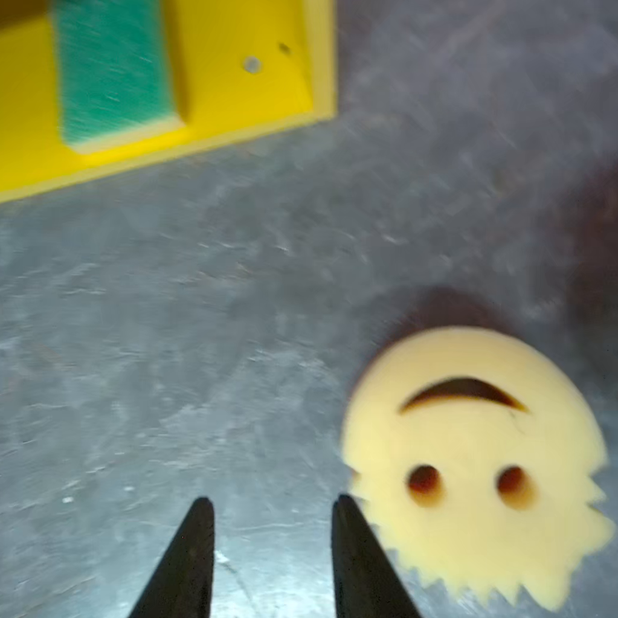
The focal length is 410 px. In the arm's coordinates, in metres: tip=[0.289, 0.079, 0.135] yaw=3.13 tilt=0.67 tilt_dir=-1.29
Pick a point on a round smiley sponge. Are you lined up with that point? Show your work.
Round smiley sponge: pixel (472, 464)
Spot straight below the gripper: (315, 433)
Offset right in the image: about 0.068 m
Offset up in the image: about -0.005 m
Image right, in the arm's axes = (cos(yaw), sin(yaw)) = (cos(3.13), sin(3.13)) = (-1.000, 0.012)
Image up, in the arm's axes = (-sin(yaw), cos(yaw)) = (-0.012, -1.000)
Move = offset right * image right + offset up * image up = 0.068 * (-1.000, 0.012) + (-0.005) * (-0.012, -1.000) = (-0.068, 0.006) m
Goal = tip + move = (0.289, 0.079) + (-0.068, 0.006) = (0.221, 0.085) m
Distance to move = sqrt((-0.068)^2 + 0.006^2) = 0.068 m
Lined up (within 0.02 m)? 0.068 >= 0.02, so no
